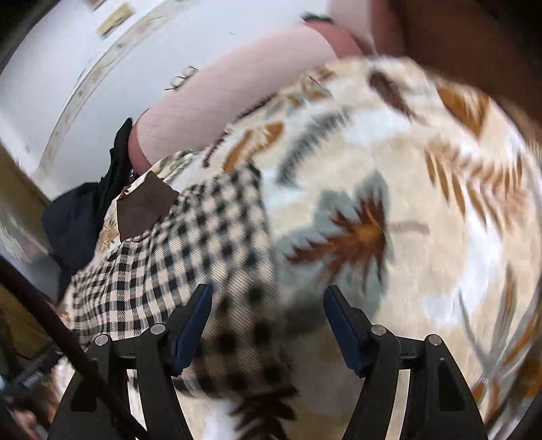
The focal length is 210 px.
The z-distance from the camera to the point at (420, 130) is 19 centimeters.
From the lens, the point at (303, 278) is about 17 centimeters away.
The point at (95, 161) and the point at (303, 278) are 113 centimeters apart.
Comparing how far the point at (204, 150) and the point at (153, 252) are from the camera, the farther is the point at (204, 150).
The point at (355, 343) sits 7 centimeters from the camera.
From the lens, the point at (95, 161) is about 74 centimeters away.
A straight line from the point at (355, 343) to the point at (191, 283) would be 17 centimeters long.
